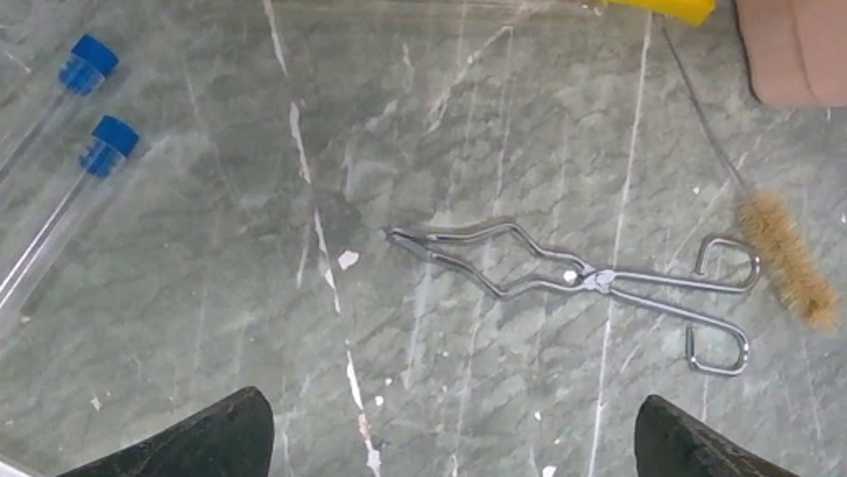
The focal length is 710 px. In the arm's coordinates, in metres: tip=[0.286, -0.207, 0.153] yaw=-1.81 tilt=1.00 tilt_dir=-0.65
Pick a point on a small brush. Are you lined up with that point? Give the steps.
Small brush: at (808, 293)
Going straight down, the gripper lands at: (269, 360)
Gap right in the picture ≈ 0.304 m
Gap up in the picture ≈ 0.032 m
Picture right, in the arm's axes = (cos(yaw), sin(yaw)) = (cos(-1.81), sin(-1.81)) = (-0.237, -0.972)
Picture up, in the arm's axes = (-sin(yaw), cos(yaw)) = (0.972, -0.237)
Move = gap right * picture right + gap up * picture up = 0.304 * (-0.237, -0.972) + 0.032 * (0.972, -0.237) = (-0.041, -0.303) m
Target = tip + move = (0.286, -0.207) + (-0.041, -0.303) = (0.245, -0.510) m
Length of the move = sqrt((-0.041)^2 + (-0.303)^2) = 0.306 m
Lined up (within 0.02 m)? 0.306 >= 0.02, so no
